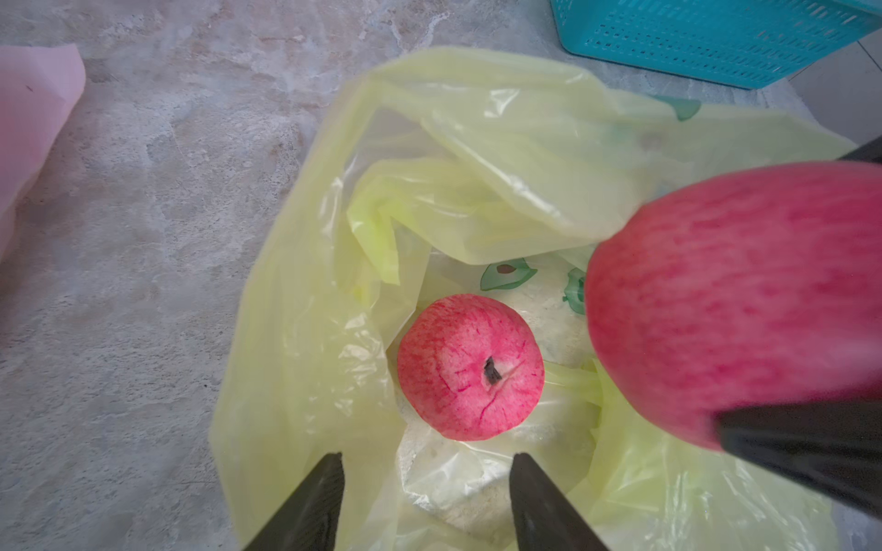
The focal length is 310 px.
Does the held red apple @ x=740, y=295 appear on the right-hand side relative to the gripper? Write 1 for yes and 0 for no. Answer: 1
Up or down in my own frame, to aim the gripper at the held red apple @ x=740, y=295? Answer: up
